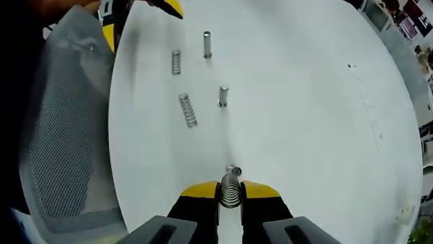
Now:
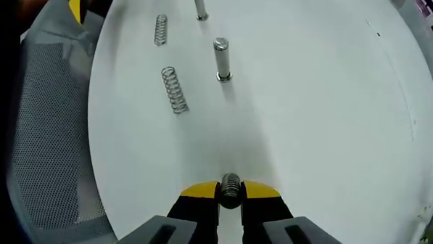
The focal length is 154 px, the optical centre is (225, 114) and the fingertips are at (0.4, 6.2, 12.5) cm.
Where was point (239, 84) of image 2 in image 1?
[232, 109]
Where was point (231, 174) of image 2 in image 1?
[230, 174]
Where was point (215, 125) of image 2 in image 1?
[215, 137]
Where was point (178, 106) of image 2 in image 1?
[190, 122]
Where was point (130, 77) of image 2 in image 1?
[151, 97]
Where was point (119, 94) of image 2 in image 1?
[140, 109]
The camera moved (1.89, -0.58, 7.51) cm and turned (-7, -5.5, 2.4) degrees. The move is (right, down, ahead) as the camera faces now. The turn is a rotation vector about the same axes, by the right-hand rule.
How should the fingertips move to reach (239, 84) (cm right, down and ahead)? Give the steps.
Match in image 1: (232, 109)
Lens distortion: small
With the camera's turn undone = (232, 109) rotated by (7, 5.5, -2.4) degrees = (246, 89)
Disparity in x = 246 - 239 = 7 px, too small to triangulate
Depth: about 15.8 cm
Right of the camera = (x - centre x) * depth / focal length = (239 - 225) * 15.8 / 154 = 1.4 cm
Down from the camera = (y - centre y) * depth / focal length = (84 - 114) * 15.8 / 154 = -3.1 cm
From the fingertips = (right, down, depth) - fingertips = (1.4, -3.1, 15.8) - (0.4, 6.2, 12.5) = (1.0, -9.3, 3.3) cm
Between the fingers? no
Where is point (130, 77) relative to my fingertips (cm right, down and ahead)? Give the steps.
Match in image 1: (151, 97)
Lens distortion: too large to triangulate
Depth: about 16.9 cm
Right of the camera: about -12.2 cm
Down from the camera: about -4.9 cm
From the fingertips = (right, down, depth) - fingertips = (-12.2, -4.9, 16.9) - (0.4, 6.2, 12.5) = (-12.6, -11.1, 4.4) cm
Between the fingers? no
